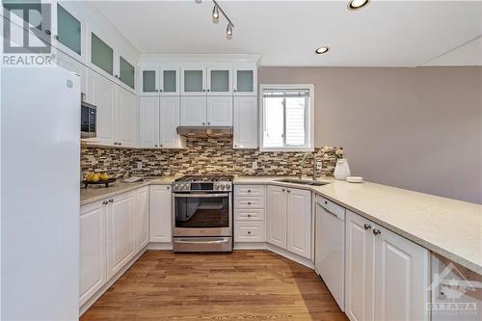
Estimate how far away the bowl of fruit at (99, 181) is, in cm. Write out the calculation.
Opposite edges: (81, 181), (116, 180)
True size ≈ 34.8 cm
Apparent size = sqrt((116 - 81)^2 + (181 - 180)^2) = 35 px
Focal length ≈ 220 px
Depth = focal length * true size / apparent size = 220 * 34.8 / 35 = 218.7 cm
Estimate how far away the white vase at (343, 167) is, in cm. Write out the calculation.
Opposite edges: (342, 158), (342, 180)
True size ≈ 29.4 cm
Apparent size = 180 - 158 = 22 px
Depth = focal length * true size / apparent size = 220 * 29.4 / 22 = 294.0 cm
